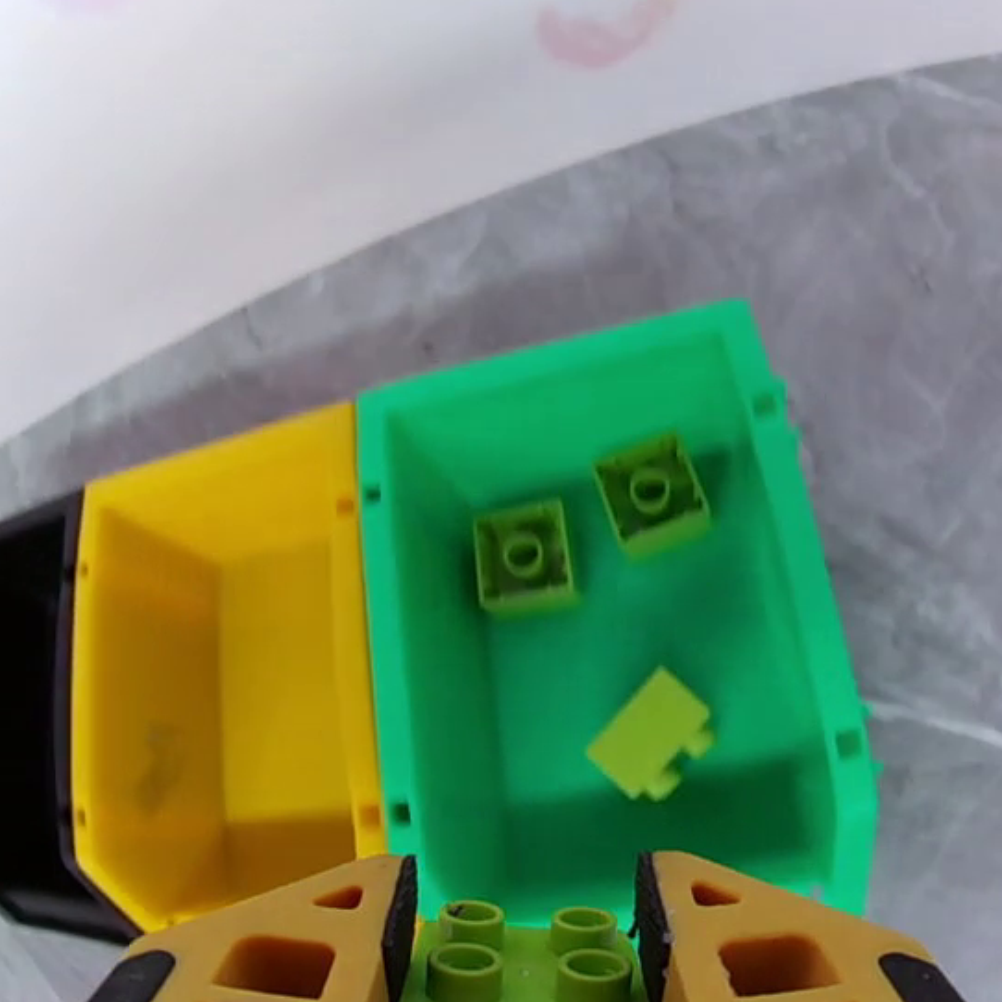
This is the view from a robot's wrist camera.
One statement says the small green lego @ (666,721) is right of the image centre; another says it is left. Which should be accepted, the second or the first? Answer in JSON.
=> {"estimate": "the first"}
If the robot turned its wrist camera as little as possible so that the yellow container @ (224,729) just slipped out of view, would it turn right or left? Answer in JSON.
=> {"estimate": "right"}
